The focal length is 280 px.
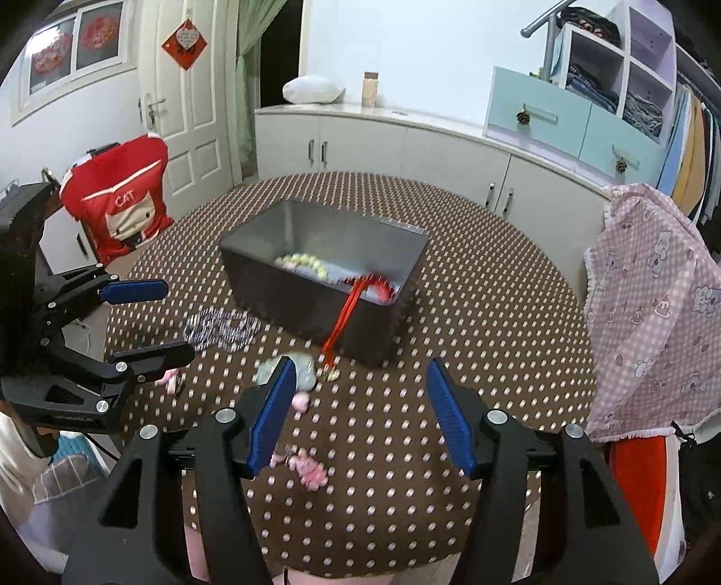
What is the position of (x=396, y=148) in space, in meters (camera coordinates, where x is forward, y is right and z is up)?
(0.915, 0.134, 0.529)

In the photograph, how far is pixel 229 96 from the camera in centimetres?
162.8

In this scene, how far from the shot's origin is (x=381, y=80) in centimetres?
114.2

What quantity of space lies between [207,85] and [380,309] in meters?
2.260

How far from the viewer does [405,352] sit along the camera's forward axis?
0.684 feet

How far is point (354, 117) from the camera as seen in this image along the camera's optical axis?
905 millimetres

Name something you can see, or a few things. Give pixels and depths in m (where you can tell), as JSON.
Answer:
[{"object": "red cord", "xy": [345, 315]}, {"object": "tin", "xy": [316, 297], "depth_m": 0.172}, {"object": "tabletop", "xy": [473, 315], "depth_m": 0.241}]

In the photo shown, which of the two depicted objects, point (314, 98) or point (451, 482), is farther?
point (314, 98)

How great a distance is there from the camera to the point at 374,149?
3.128 feet

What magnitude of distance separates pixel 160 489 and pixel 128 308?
258 mm

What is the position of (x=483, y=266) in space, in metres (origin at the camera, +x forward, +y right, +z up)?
(0.301, 0.144, 0.032)

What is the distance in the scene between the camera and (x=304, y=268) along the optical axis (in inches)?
10.71

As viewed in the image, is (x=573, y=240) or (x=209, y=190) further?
(x=209, y=190)

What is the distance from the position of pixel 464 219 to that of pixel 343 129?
810 millimetres

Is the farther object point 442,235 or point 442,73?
point 442,73

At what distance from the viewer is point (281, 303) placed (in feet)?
0.633

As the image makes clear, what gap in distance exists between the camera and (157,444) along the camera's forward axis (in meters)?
0.051

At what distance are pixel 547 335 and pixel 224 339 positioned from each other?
0.950 ft
